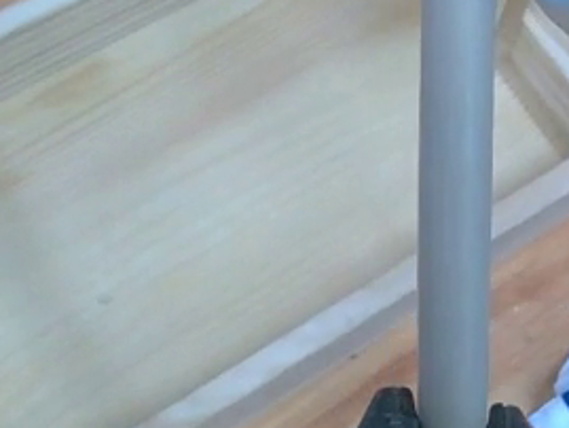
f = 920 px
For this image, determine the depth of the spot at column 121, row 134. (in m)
0.530 m
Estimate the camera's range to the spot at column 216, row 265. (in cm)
49.9 cm
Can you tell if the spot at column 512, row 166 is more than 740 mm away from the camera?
no
